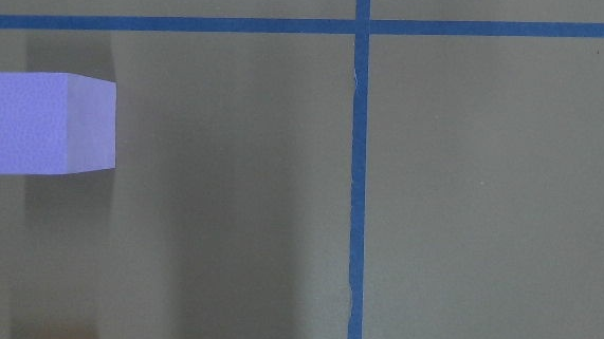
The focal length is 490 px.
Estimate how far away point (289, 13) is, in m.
0.347
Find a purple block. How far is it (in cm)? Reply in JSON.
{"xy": [57, 115], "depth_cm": 28.7}
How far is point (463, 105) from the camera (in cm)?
34.4
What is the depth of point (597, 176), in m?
0.342
